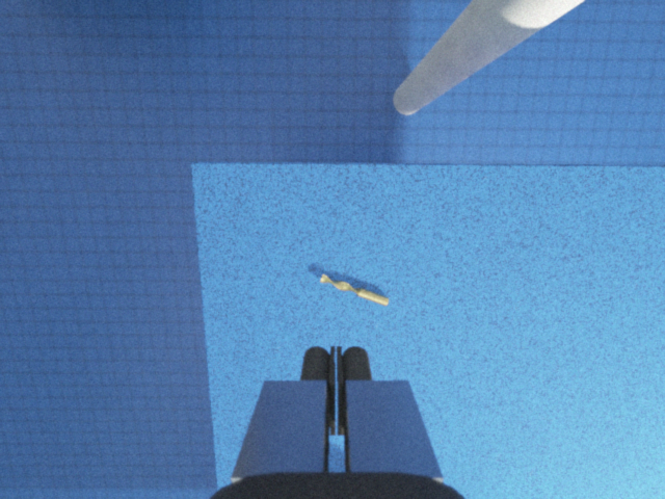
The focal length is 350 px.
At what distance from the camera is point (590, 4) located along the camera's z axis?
103.1 centimetres

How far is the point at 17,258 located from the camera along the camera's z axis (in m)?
1.186

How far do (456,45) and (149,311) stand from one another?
3.960 feet

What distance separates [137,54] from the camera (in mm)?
1050

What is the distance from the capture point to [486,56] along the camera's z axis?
53.0cm

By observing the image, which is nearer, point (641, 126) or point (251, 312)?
point (251, 312)

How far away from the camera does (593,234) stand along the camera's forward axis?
1.288 ft

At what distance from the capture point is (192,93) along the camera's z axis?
3.527 ft

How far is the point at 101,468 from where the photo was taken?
1.377 meters

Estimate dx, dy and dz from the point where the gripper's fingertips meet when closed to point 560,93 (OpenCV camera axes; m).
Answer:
(0.703, -0.536, 0.926)

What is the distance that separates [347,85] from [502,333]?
903 millimetres

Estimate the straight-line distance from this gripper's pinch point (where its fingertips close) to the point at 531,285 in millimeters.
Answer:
337

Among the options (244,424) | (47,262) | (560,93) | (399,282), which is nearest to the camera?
(399,282)

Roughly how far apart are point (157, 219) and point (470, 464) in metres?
1.101

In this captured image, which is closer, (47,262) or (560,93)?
(560,93)

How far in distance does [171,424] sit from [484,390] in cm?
130.1

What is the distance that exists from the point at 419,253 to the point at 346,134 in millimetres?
801

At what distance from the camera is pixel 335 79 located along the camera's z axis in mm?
1070

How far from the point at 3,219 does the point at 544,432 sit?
156.5 centimetres

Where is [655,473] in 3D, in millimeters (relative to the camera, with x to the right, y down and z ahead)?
(428, 297, 466)

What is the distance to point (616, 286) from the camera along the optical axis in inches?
16.00

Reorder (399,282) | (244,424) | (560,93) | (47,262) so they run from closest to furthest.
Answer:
(399,282) < (244,424) < (560,93) < (47,262)

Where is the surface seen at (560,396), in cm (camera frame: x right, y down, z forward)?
(28.5, 18.4, 43.8)

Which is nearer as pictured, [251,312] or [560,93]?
[251,312]

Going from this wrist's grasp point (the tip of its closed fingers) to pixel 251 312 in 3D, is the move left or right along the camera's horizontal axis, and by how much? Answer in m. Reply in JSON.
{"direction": "left", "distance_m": 0.096}

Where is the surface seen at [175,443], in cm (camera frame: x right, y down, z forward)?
(-60.7, 74.8, 135.5)

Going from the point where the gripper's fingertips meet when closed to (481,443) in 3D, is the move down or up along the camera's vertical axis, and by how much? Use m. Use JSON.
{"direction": "down", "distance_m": 0.196}
